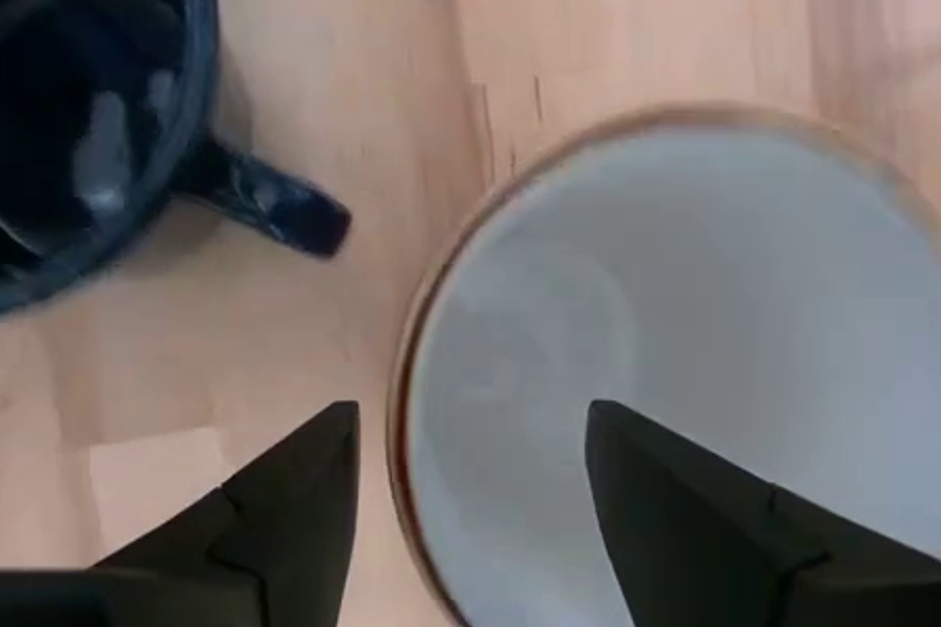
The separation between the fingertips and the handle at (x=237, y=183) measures 7 centimeters.
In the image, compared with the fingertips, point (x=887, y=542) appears lower.
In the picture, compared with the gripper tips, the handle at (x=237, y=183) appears higher.
